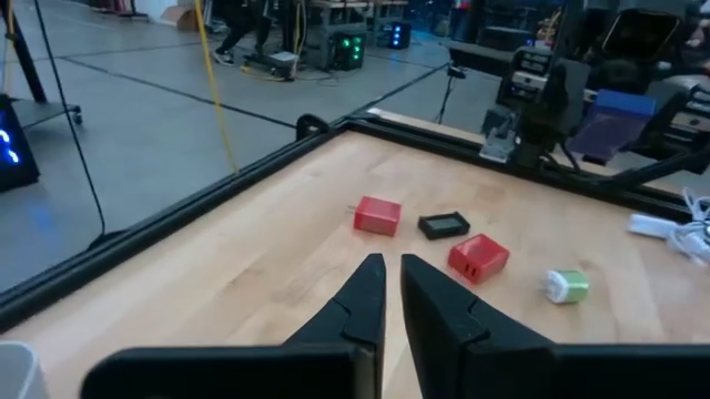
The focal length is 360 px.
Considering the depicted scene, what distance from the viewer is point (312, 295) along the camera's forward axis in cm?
36.9

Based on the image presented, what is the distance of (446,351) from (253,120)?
3.193 m

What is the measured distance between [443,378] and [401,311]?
0.302 m

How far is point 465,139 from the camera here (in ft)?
2.465

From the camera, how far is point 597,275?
0.441 m

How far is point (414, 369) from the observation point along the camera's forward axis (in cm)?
30.9

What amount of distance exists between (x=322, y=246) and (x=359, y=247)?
46 millimetres

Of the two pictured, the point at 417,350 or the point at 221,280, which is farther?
the point at 221,280

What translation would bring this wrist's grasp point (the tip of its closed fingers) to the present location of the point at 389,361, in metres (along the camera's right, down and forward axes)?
(0.018, 0.119, 0.203)

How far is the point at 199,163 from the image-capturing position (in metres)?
2.313

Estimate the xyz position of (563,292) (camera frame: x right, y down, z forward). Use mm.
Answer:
(219, 95, 380)

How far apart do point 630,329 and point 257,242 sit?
41.7 cm

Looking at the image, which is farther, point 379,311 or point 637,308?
point 637,308

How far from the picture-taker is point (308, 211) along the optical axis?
499 mm

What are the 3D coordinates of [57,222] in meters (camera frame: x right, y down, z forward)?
(-1.435, 0.091, 1.698)

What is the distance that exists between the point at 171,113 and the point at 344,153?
2.847m

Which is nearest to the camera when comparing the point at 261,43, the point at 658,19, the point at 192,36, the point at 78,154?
the point at 658,19

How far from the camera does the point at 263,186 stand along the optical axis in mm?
541

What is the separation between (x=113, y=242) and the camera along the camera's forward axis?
378 millimetres

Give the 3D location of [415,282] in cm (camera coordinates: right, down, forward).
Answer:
(1.4, 1.9, 8.7)

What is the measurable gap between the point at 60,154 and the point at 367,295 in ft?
9.455

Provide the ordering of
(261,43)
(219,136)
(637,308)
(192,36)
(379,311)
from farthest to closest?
(192,36), (261,43), (219,136), (637,308), (379,311)

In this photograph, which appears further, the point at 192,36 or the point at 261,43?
the point at 192,36

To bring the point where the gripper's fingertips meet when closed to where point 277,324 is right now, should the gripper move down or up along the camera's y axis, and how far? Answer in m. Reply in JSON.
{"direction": "down", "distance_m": 0.094}

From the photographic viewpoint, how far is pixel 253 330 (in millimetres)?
326

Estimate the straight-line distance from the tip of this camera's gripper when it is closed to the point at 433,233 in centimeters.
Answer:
36.9

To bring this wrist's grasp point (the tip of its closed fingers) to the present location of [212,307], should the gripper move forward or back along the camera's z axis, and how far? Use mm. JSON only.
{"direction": "forward", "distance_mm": 234}
